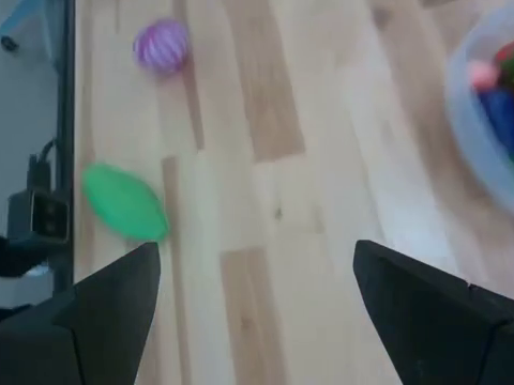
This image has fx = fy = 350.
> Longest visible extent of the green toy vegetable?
Around 92 millimeters.
